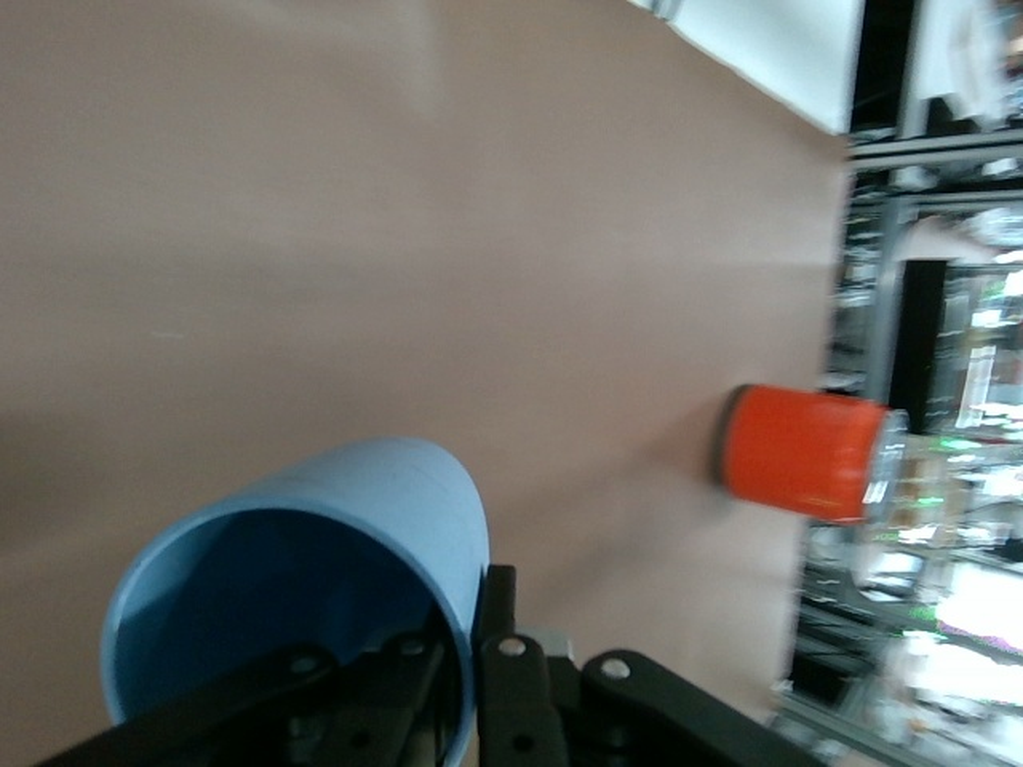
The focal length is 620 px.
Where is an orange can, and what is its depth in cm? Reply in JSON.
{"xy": [811, 454], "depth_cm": 81.6}
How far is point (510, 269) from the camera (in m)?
0.523
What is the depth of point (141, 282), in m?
0.317
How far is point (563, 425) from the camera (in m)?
0.613
